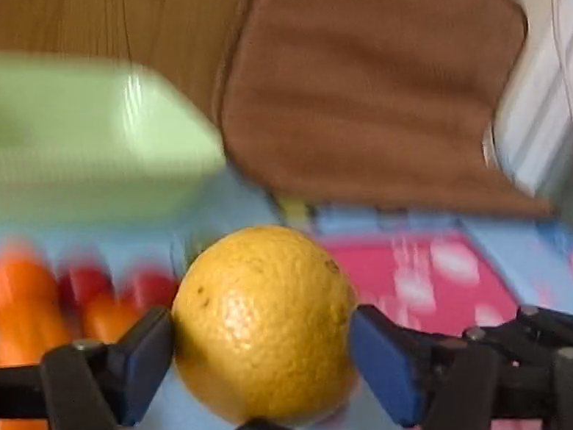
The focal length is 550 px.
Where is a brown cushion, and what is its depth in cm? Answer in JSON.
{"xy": [367, 68], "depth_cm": 54.0}
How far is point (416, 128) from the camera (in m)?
0.594
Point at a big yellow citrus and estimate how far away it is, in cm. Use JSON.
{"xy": [264, 325], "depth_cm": 13.5}
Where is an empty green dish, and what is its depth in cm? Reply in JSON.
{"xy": [66, 142], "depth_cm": 40.2}
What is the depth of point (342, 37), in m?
0.510
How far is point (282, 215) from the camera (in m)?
0.389
